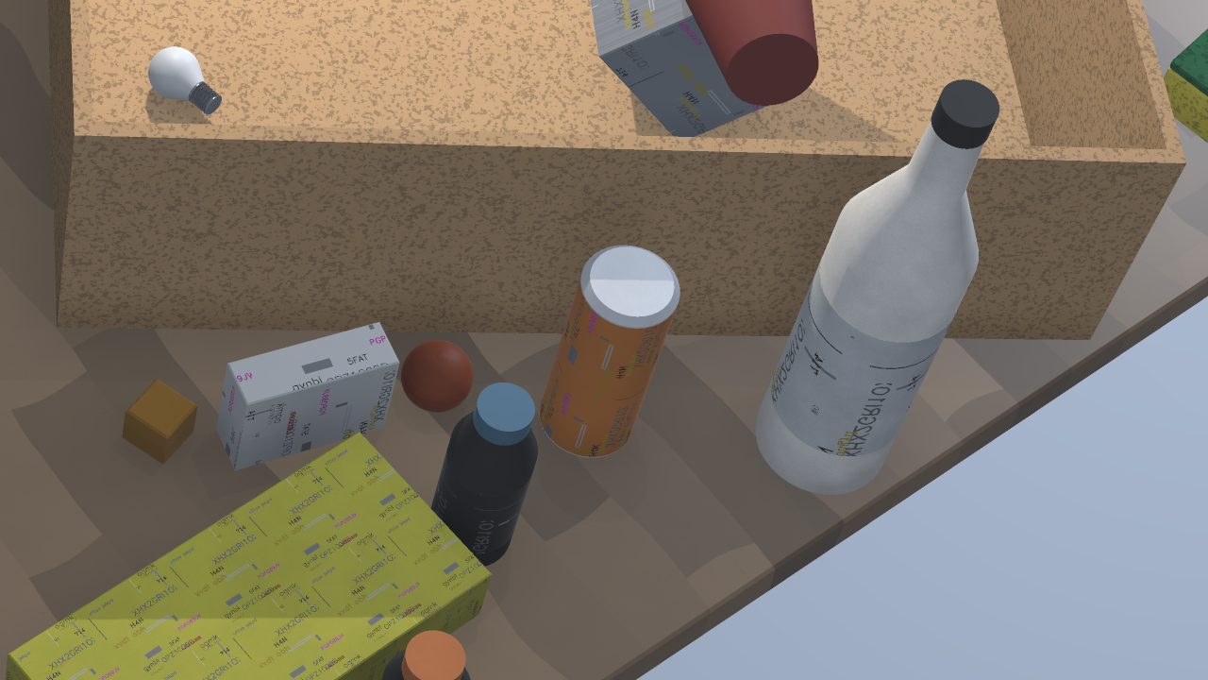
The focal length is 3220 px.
is the cube at (159,421) further away than 4 meters from cam
Options: Yes | No
No
Find the real distance, not the image one, between the cube at (159,421) and the ball at (437,376).
Options: 0.15 meters | 0.26 meters
0.15 meters
How far is the spot at pixel (193,222) from where the picture was taken?
Options: 0.66 meters | 1.06 meters | 1.70 meters
1.70 meters
